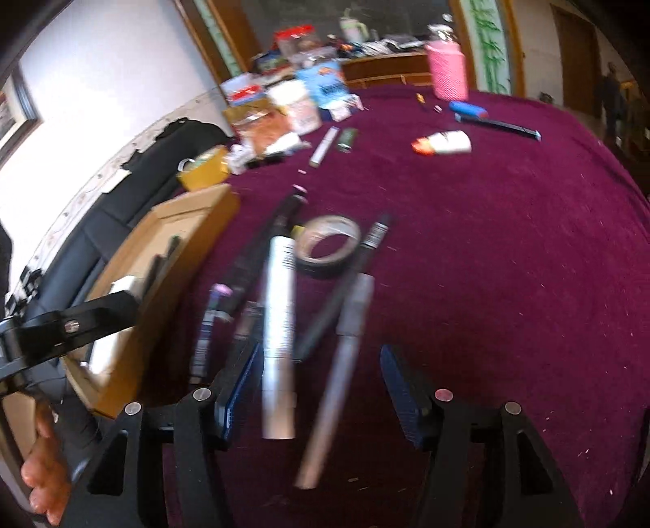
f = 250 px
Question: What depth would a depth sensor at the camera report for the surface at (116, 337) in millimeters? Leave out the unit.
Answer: 188

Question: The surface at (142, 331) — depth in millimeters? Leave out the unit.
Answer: 180

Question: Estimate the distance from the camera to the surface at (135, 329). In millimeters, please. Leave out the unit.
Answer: 171

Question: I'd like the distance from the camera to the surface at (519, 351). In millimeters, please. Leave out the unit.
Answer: 111

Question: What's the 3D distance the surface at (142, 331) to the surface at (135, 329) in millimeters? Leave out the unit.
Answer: 10

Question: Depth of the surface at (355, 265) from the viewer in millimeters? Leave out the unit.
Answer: 174

